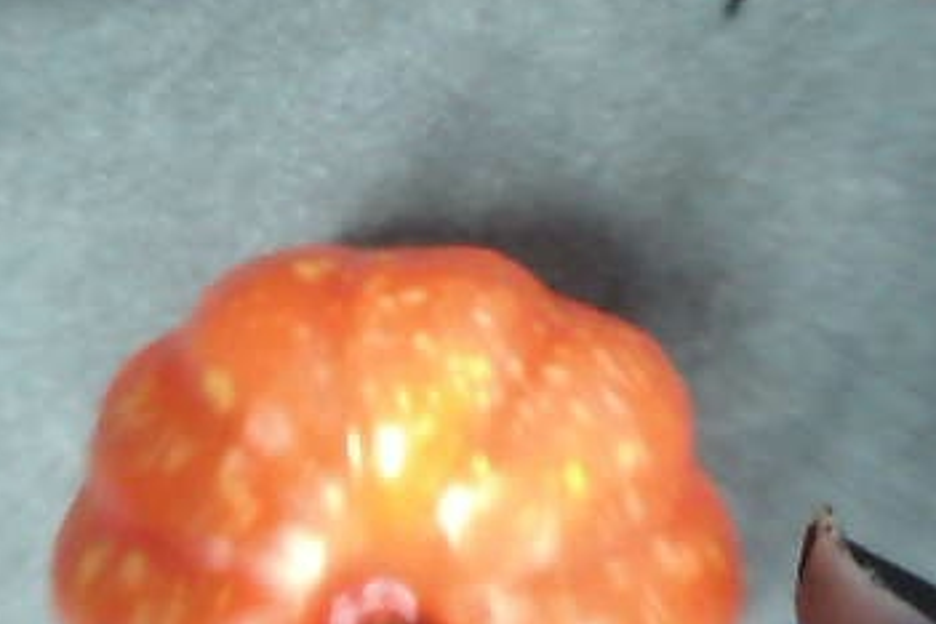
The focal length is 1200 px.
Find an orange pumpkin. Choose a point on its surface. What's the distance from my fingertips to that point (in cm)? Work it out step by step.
Where the fingertips would meet: at (382, 556), depth ~ 13.4 cm
Orange pumpkin: at (382, 441), depth ~ 12.5 cm
Forward = object depth - fingertip depth = 12.5 - 13.4 = -0.9 cm
Right of the fingertips ~ 0.0 cm
Down from the fingertips ~ -1.4 cm
Distance = sqrt(forward**2 + right**2 + down**2) = sqrt((-0.9)**2 + 0.0**2 + (-1.4)**2) = 1.7 cm
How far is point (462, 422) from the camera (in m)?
0.127
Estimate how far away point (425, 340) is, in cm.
13.0
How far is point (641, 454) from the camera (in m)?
0.129
